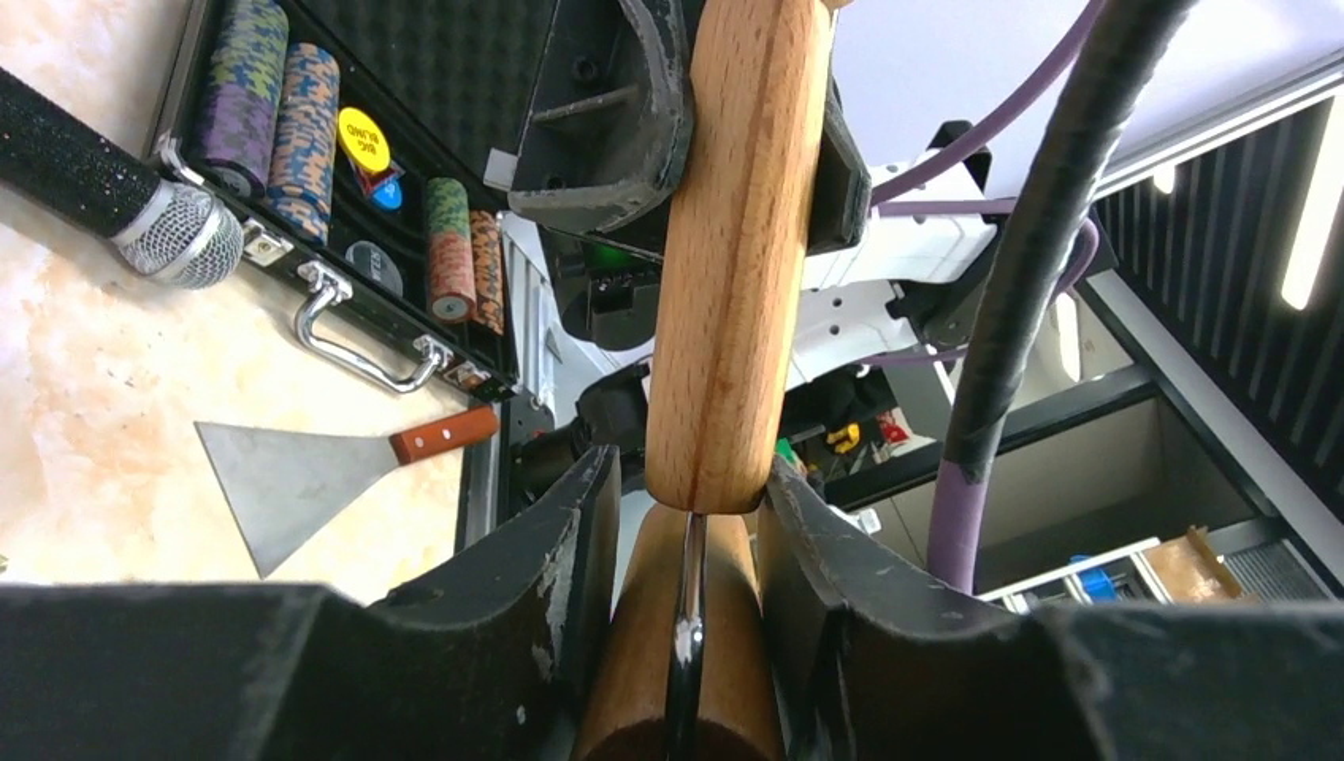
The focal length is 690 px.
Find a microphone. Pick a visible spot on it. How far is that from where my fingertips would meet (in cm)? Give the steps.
Where the fingertips would meet: pixel (683, 470), depth ≈ 14.9 cm
Microphone: pixel (170, 229), depth ≈ 31.9 cm
Forward = object depth - fingertip depth = 31.9 - 14.9 = 17.0 cm
Right of the fingertips ≈ -24.2 cm
Down from the fingertips ≈ -9.1 cm
Total distance = sqrt(forward^2 + right^2 + down^2) = sqrt(17.0^2 + (-24.2)^2 + (-9.1)^2) = 30.9 cm
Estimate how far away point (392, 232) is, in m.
0.543
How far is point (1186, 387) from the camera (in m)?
3.690
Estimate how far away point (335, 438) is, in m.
0.417
